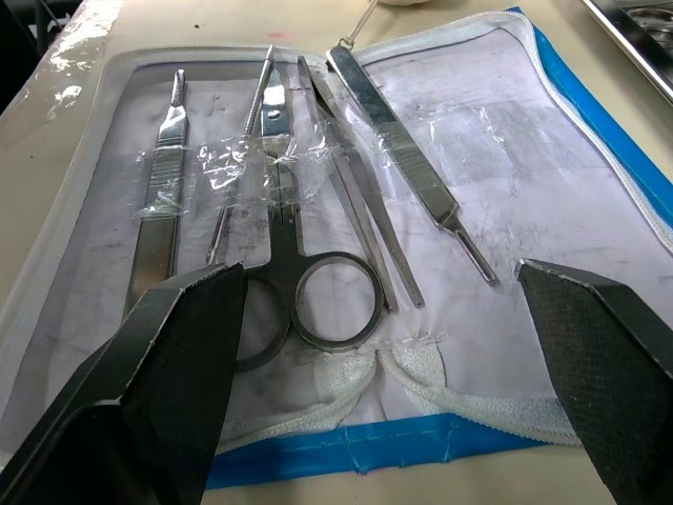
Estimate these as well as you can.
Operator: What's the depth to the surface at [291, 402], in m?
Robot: 0.088 m
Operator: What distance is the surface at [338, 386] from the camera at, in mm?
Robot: 89 mm
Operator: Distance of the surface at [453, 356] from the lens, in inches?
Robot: 3.6 in
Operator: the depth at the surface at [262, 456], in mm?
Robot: 81 mm
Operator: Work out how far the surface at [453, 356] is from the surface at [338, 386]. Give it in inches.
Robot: 1.0 in
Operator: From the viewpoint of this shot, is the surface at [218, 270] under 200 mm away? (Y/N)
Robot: Y
